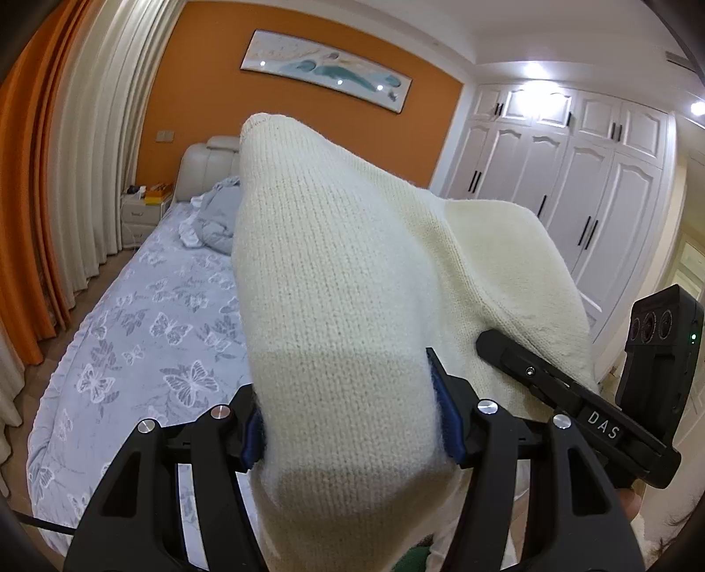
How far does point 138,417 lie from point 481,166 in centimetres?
274.5

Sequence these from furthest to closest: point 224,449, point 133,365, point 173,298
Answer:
point 173,298, point 133,365, point 224,449

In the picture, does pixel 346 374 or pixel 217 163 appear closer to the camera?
pixel 346 374

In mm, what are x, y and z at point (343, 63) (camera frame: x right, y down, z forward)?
(-72, -1888, 1702)

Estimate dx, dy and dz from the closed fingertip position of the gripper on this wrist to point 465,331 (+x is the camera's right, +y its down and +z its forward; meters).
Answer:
(0.064, -0.010, 0.011)

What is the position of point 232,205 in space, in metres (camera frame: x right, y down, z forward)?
(-0.651, -0.452, 1.334)

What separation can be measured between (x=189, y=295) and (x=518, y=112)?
2641mm

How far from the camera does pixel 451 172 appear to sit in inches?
97.91

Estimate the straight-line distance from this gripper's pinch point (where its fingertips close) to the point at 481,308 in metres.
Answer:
0.079

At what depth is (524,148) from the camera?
164.1 centimetres

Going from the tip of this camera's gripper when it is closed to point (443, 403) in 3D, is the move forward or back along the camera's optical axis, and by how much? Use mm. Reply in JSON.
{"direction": "back", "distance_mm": 50}

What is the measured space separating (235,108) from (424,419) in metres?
2.325

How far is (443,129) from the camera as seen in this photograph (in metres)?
2.259

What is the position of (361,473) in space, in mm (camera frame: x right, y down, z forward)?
(3, 53, 65)

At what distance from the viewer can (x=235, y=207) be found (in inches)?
52.01

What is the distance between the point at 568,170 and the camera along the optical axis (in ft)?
4.220

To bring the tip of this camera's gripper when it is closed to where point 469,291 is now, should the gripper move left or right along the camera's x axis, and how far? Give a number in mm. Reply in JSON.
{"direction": "right", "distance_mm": 67}

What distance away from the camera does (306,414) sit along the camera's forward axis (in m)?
0.071

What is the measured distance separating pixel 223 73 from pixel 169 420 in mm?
2300

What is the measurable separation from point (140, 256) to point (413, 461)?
122.2 centimetres

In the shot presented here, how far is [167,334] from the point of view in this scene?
2.014 feet

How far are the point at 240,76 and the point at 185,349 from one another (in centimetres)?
208.5

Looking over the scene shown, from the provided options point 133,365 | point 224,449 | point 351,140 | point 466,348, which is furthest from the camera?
point 351,140

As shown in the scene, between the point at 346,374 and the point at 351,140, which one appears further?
the point at 351,140

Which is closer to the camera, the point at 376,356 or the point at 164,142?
the point at 376,356

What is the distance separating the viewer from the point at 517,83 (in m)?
1.584

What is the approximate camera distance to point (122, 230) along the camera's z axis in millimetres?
1449
